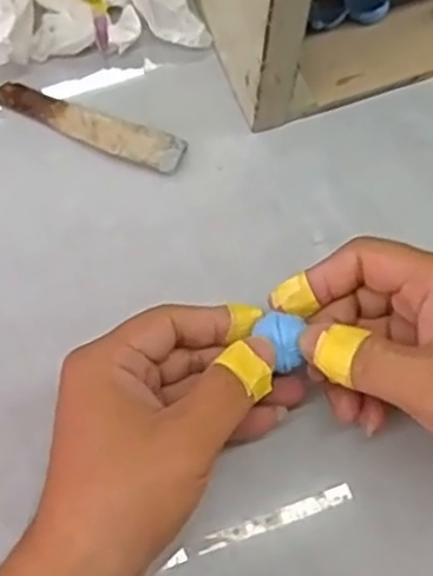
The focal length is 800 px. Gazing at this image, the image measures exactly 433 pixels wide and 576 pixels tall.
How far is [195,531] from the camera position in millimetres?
381

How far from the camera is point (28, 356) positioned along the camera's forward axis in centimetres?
41.0

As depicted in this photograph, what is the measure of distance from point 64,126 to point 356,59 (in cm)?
17.0

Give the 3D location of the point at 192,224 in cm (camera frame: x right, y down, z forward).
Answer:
(-1.3, -3.5, 43.4)

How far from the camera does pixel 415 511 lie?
0.38 meters

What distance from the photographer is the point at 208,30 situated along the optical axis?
0.47 metres

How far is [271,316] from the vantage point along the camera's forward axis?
36.0 centimetres

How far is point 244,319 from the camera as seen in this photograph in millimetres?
365

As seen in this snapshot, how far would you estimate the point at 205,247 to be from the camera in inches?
16.98

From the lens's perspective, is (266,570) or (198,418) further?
(266,570)

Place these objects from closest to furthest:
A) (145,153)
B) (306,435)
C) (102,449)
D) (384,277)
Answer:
(102,449) < (384,277) < (306,435) < (145,153)

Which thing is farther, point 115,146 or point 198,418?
point 115,146

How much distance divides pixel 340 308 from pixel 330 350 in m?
0.03

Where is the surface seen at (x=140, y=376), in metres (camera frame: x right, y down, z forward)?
(-0.032, 0.038, 0.339)

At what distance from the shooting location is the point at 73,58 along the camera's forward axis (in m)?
0.47

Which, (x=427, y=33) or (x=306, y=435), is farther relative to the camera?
(x=427, y=33)

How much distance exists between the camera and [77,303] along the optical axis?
421mm

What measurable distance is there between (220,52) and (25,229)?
155 mm

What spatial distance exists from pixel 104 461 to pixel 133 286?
13.3cm

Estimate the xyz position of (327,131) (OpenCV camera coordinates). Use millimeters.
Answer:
(62, -88, 452)

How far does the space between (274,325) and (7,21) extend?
22.4 cm

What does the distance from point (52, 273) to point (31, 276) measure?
0.037 ft

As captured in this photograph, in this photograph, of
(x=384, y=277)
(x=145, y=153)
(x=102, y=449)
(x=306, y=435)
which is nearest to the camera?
(x=102, y=449)
